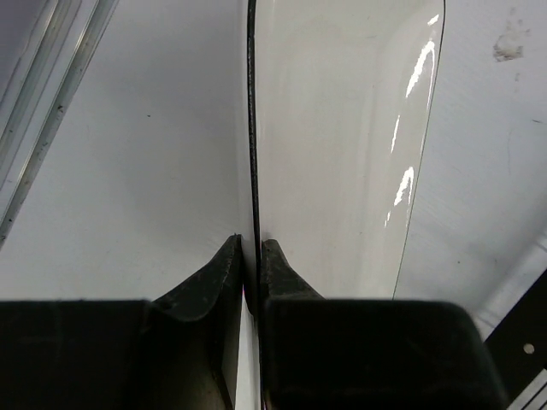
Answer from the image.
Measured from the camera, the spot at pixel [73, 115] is 24 centimetres away.
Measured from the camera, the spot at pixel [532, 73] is 27 centimetres away.
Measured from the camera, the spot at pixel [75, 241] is 26 centimetres away.
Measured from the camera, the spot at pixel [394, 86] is 23 centimetres away.
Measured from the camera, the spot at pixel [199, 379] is 6 centimetres away.
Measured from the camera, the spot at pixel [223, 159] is 26 centimetres away.
